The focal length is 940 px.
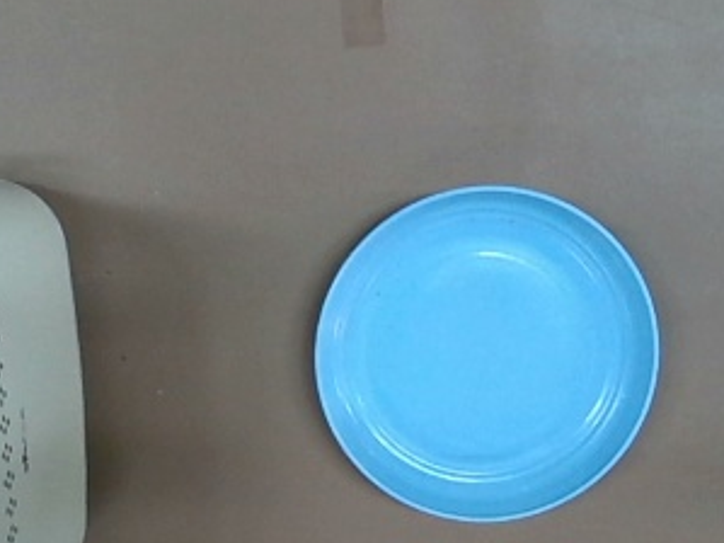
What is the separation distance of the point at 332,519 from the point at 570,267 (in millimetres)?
210

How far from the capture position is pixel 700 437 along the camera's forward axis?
577mm

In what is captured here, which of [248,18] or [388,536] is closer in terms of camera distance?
[248,18]

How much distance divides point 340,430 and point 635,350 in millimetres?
179

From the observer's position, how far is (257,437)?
56.8 cm

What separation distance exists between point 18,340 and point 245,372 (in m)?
0.160

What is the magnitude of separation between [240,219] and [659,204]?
24.6 cm

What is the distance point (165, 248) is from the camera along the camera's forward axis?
554 millimetres

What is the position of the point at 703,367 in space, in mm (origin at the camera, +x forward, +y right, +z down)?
(572, 205, 58)

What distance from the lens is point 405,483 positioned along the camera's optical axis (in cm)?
55.8

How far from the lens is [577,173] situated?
0.557m

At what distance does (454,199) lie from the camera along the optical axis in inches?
21.18

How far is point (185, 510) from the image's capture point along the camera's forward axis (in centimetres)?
57.2

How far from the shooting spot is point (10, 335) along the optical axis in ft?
1.410

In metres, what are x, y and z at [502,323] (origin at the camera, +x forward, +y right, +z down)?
(0.559, 0.082, 0.031)

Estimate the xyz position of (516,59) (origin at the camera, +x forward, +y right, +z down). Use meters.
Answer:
(0.549, 0.088, -0.121)

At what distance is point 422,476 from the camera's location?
1.843 feet

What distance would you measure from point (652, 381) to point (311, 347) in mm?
201

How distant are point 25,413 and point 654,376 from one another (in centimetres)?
35.0
